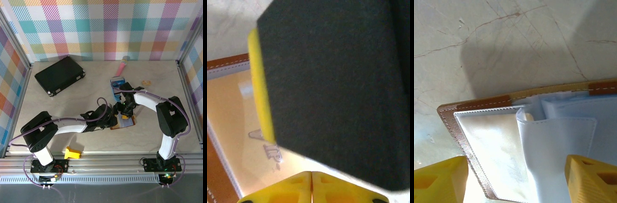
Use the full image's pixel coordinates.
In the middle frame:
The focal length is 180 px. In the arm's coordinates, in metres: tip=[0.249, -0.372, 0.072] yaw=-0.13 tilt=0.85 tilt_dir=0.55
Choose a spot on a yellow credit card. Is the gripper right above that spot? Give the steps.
Yellow credit card: pixel (224, 121)
Where the gripper would land: (265, 163)
Offset right in the image ≈ -0.028 m
Offset up in the image ≈ 0.032 m
Image right, in the arm's axes = (cos(yaw), sin(yaw)) = (cos(-0.13), sin(-0.13)) = (0.992, -0.130)
Image up, in the arm's axes = (-sin(yaw), cos(yaw)) = (0.130, 0.992)
Move = offset right · image right + offset up · image up = -0.028 · (0.992, -0.130) + 0.032 · (0.130, 0.992) = (-0.024, 0.035) m
Goal = tip + move = (0.249, -0.372) + (-0.024, 0.035) = (0.225, -0.337) m
Distance to move = √((-0.024)² + 0.035²) = 0.042 m
Lined up (within 0.02 m)? 0.042 ≥ 0.02, so no
